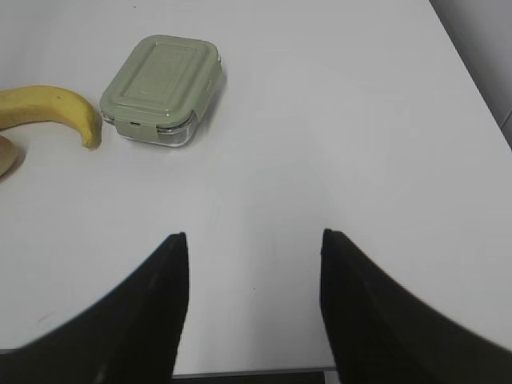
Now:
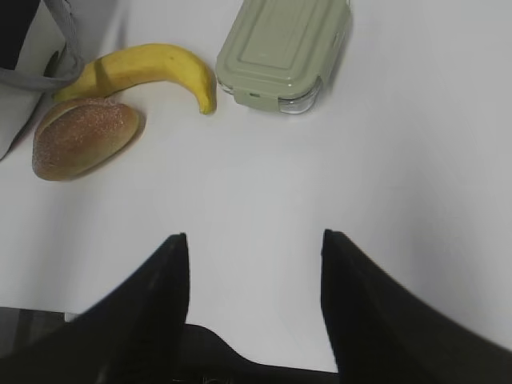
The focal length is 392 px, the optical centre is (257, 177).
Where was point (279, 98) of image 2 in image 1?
[158, 127]
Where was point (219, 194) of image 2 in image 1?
[98, 219]
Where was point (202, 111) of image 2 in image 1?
[84, 144]
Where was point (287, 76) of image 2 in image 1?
[165, 108]
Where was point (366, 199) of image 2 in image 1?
[237, 214]
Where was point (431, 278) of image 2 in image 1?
[292, 275]
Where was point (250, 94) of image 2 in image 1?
[131, 122]
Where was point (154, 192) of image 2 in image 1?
[27, 221]
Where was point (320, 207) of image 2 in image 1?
[196, 224]
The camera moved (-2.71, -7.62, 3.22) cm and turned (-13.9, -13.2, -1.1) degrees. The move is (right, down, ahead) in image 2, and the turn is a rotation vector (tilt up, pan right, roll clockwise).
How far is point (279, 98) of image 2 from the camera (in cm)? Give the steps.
In image 1: (158, 127)
Lens distortion: small
Corrected for the turn = (158, 127) rotated by (13.9, 13.2, 1.1) degrees = (249, 27)
Shift in y = 27 − 98 = -71 px
Pixels from centre = 27 − 177 = -150 px
Depth = (focal length × move down − pixels from centre × move ahead) / shift = (392 × (-7.62) − (-150) × 3.22) / (-71) = (-2987.04 − (-483)) / (-71) = -2504.04 / (-71) = 35.3 cm
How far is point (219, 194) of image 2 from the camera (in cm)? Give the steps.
In image 1: (98, 219)
Lens distortion: small
Corrected for the turn = (98, 219) rotated by (13.9, 13.2, 1.1) degrees = (196, 121)
Shift in y = 121 − 194 = -73 px
Pixels from centre = 121 − 177 = -56 px
Depth = (focal length × move down − pixels from centre × move ahead) / shift = (392 × (-7.62) − (-56) × 3.22) / (-73) = (-2987.04 − (-180.32)) / (-73) = -2806.72 / (-73) = 38.4 cm
